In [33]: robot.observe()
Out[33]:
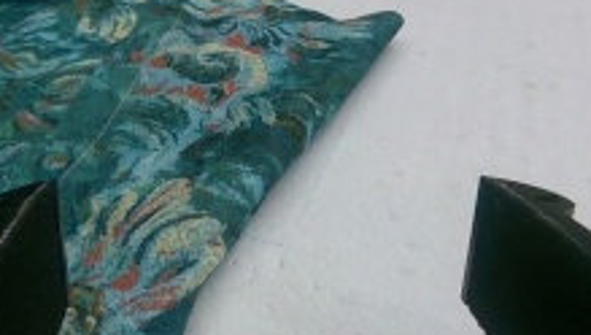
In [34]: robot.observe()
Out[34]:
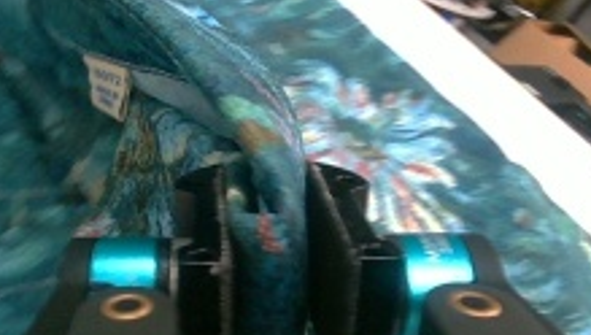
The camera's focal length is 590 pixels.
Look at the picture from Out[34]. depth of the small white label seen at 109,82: 16.4 cm
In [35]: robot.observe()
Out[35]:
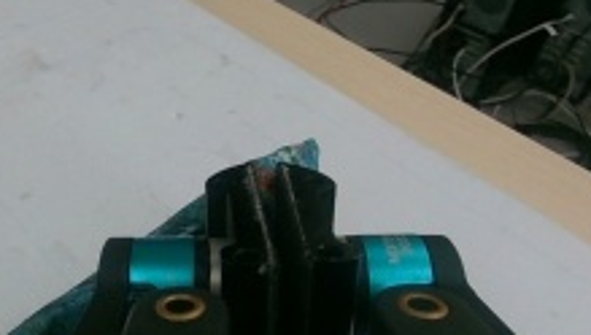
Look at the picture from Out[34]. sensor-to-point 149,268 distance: 8.1 cm
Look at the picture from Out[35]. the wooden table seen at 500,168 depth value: 37.0 cm
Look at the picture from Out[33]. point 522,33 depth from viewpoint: 28.0 cm
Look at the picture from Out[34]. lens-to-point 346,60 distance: 33.3 cm
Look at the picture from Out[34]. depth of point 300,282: 9.9 cm
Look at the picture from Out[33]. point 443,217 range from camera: 19.0 cm
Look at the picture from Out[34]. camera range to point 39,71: 19.2 cm
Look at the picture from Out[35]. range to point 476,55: 150.1 cm
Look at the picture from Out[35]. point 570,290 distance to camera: 28.7 cm
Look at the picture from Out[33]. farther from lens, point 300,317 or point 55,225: point 300,317
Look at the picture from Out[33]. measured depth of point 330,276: 17.1 cm
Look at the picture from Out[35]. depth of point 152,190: 29.9 cm
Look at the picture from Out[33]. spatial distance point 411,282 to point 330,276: 2.2 cm
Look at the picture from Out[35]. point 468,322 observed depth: 7.3 cm
